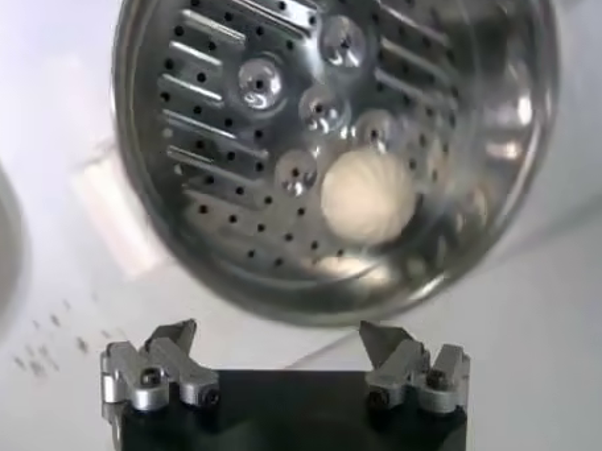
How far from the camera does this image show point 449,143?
37.8 cm

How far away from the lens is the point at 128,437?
0.438 feet

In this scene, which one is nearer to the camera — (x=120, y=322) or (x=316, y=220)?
(x=316, y=220)

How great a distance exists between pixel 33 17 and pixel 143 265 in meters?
0.292

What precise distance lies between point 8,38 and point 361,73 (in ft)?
1.089

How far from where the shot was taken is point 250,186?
13.41 inches

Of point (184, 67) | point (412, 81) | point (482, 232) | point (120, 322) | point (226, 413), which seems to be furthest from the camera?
point (120, 322)

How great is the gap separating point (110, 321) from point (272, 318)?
274 millimetres

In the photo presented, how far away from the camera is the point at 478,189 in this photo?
353 mm

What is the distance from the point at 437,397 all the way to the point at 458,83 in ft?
0.961

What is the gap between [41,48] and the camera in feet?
1.314

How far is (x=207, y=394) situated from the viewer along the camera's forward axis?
0.142 meters

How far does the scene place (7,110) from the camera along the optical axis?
401 millimetres

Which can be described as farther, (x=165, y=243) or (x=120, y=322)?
(x=120, y=322)

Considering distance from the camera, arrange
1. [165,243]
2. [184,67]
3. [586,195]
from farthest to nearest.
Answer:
[586,195]
[184,67]
[165,243]

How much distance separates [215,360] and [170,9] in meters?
0.390

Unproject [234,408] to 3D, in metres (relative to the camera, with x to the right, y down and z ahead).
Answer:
(-0.022, 0.060, 0.141)

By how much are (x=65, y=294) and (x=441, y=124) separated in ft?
1.354

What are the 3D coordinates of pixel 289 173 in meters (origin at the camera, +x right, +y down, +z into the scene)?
(-0.010, -0.041, 0.348)

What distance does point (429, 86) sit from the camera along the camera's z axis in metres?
0.364

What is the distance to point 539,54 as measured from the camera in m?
0.320

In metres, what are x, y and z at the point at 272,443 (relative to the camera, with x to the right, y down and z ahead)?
(-0.008, 0.063, 0.124)
